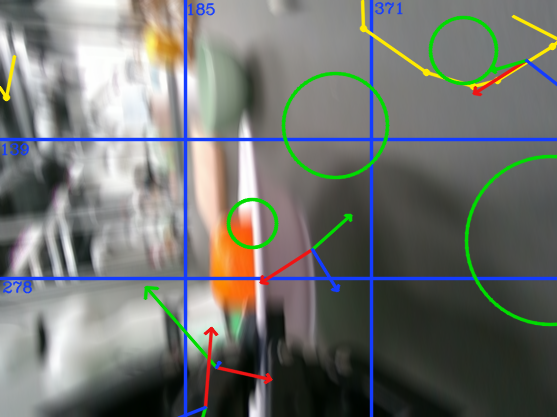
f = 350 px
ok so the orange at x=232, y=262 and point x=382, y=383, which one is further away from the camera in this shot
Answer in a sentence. That would be the orange at x=232, y=262.
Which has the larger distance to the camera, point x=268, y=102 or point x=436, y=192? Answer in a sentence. Point x=268, y=102 is further.
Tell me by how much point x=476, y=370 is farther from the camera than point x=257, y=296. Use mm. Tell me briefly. Approximately 22 millimeters.
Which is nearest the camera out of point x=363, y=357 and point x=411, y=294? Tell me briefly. point x=363, y=357
